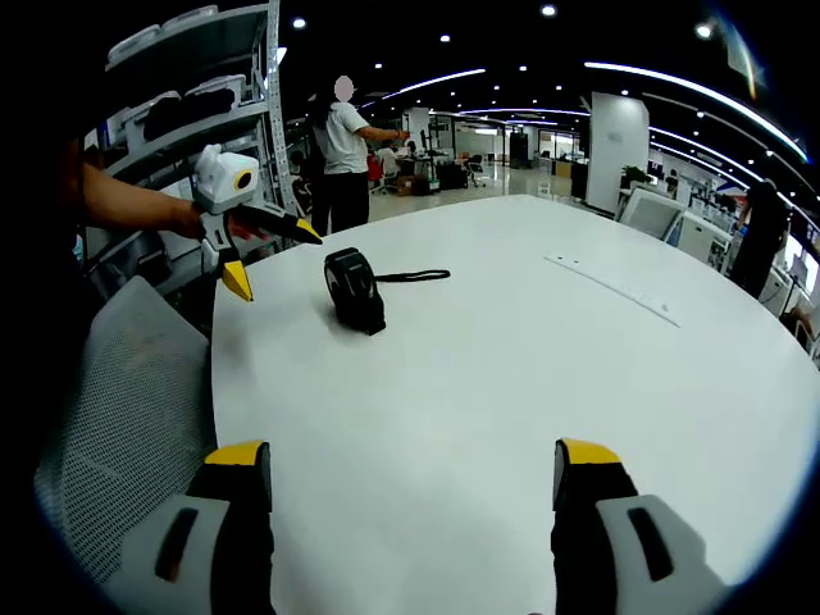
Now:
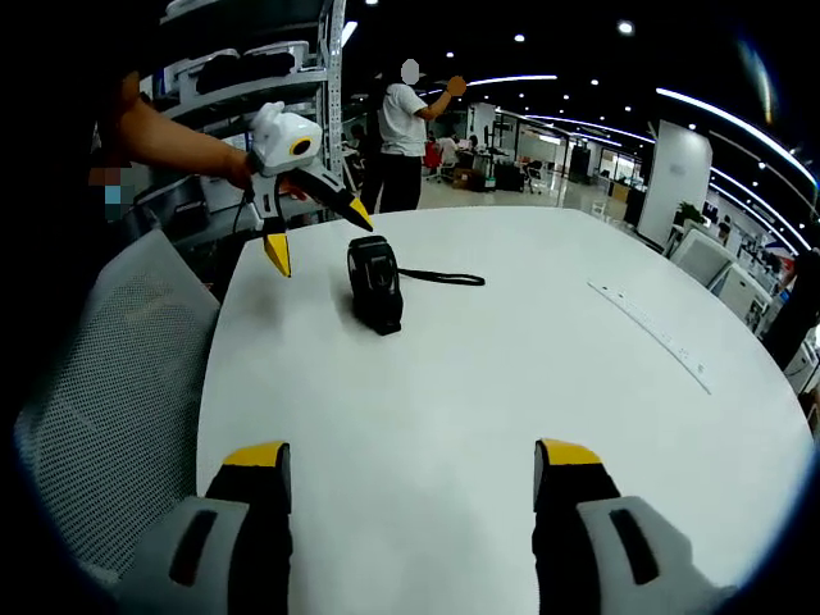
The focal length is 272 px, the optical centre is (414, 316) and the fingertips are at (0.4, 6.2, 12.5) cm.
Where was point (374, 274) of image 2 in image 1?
[355, 281]
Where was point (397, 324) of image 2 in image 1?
[383, 322]
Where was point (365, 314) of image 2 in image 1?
[351, 319]
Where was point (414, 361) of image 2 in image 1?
[401, 358]
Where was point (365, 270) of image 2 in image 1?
[346, 279]
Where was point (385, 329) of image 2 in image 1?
[372, 329]
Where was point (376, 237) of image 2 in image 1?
[349, 249]
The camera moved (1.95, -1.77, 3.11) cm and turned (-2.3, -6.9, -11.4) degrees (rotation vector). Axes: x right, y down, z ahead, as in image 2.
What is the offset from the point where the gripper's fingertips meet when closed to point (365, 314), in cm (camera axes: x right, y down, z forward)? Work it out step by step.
Match in image 1: (351, 319)
Lens distortion: small
Corrected for the turn = (351, 319) rotated by (2.3, 6.9, 11.4) degrees = (386, 299)
Shift in x = 386 - 365 = 21 px
Pixels from centre = 386 - 414 = -28 px
Depth = (focal length × move right - pixels from centre × move ahead) / shift = (272 × 1.95 - (-28) × 3.11) / 21 = (530.4 - (-87.08)) / 21 = 617.48 / 21 = 29.4 cm
Right of the camera = (x - centre x) × depth / focal length = (365 - 414) × 29.4 / 272 = -5.3 cm
Down from the camera = (y - centre y) × depth / focal length = (314 - 316) × 29.4 / 272 = -0.2 cm
Offset = (right, down, depth) - fingertips = (-5.3, -0.2, 29.4) - (0.4, 6.2, 12.5) = (-5.7, -6.4, 16.9) cm
Would the fingertips close on that exact spot? no
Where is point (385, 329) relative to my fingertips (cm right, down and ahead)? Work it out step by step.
Match in image 1: (372, 329)
Lens distortion: small
Corrected for the turn = (372, 329) rotated by (2.3, 6.9, 11.4) degrees = (404, 313)
Shift in x = 404 - 385 = 19 px
Pixels from centre = 404 - 414 = -10 px
Depth = (focal length × move right - pixels from centre × move ahead) / shift = (272 × 1.95 - (-10) × 3.11) / 19 = (530.4 - (-31.1)) / 19 = 561.5 / 19 = 29.6 cm
Right of the camera = (x - centre x) × depth / focal length = (385 - 414) × 29.6 / 272 = -3.2 cm
Down from the camera = (y - centre y) × depth / focal length = (329 - 316) × 29.6 / 272 = 1.4 cm
Offset = (right, down, depth) - fingertips = (-3.2, 1.4, 29.6) - (0.4, 6.2, 12.5) = (-3.6, -4.8, 17.1) cm
Would the fingertips close on that exact spot? no
